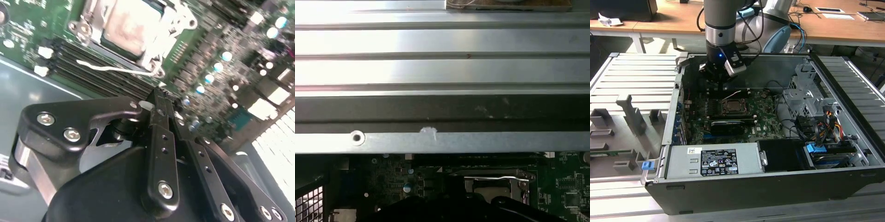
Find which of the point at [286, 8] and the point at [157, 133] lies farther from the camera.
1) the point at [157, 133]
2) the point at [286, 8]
2)
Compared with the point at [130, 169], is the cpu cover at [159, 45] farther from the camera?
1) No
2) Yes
2)
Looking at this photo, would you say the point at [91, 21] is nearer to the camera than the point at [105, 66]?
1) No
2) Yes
2)
